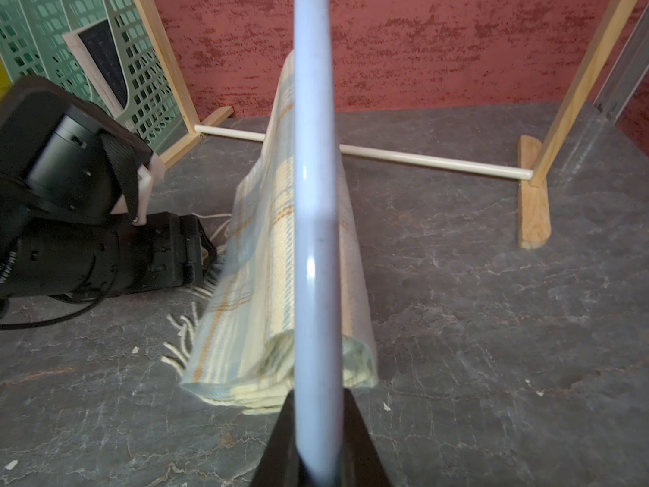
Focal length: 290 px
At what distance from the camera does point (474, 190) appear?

41.8 cm.

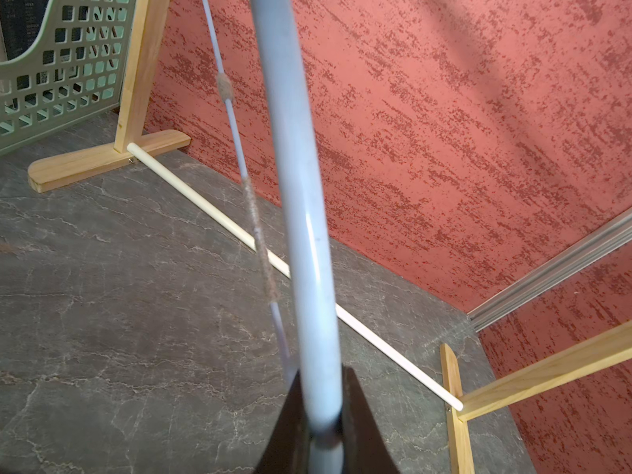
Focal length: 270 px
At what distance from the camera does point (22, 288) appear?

22.5 cm.

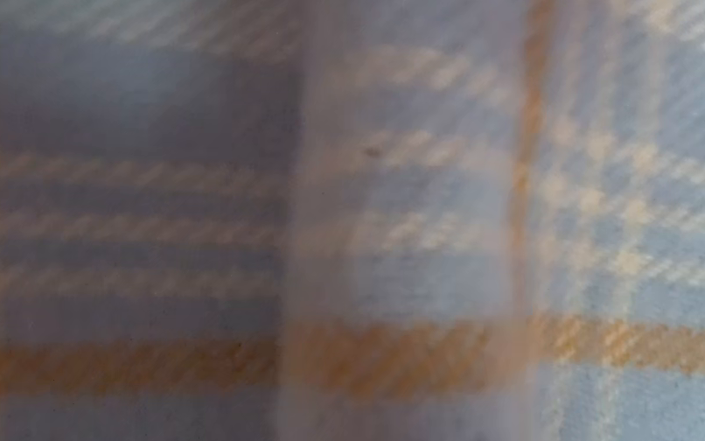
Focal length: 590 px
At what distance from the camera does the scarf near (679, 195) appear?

9.3 cm.

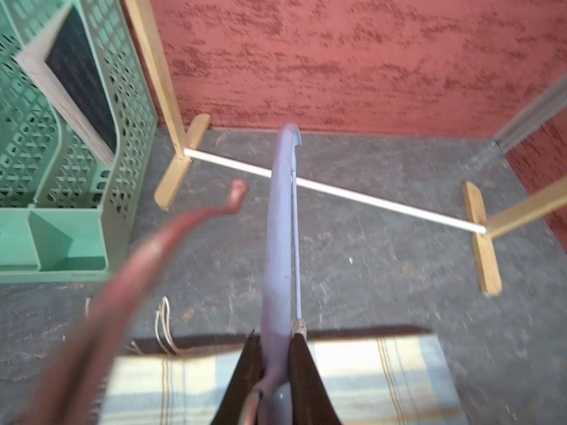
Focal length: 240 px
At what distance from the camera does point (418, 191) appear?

51.1 cm.

